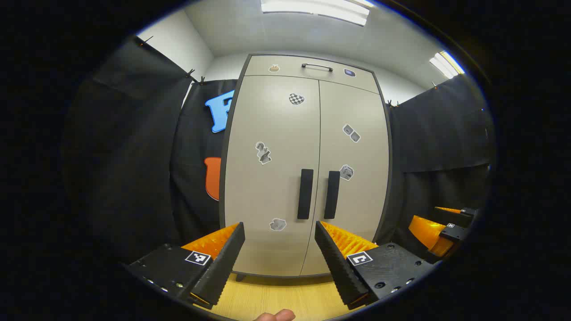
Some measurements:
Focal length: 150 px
Query: Which of the two, the point at (x=274, y=197) or the point at (x=183, y=104), is further from the camera? Tell me briefly.
Result: Looks like the point at (x=183, y=104).
Query: How far is the point at (x=274, y=197) located from the point at (x=343, y=165)? Tell me briefly.
Result: Approximately 21.2 cm.
Query: Looking at this photo, what's the depth of the point at (x=350, y=168)? Tell me briefly.
Result: Somewhere near 37.3 cm.
Query: How far is the point at (x=269, y=158) to the point at (x=350, y=168)? Tell me briefly.
Result: Estimated: 23.0 cm.
Query: If you measured from the camera, would the point at (x=166, y=132) or the point at (x=343, y=165) be closer? Tell me briefly.
Result: The point at (x=343, y=165) is nearer the lens.
Query: I'd like the distance from the camera to the point at (x=269, y=158). Tell me briefly.
Result: Maybe 36.6 cm.
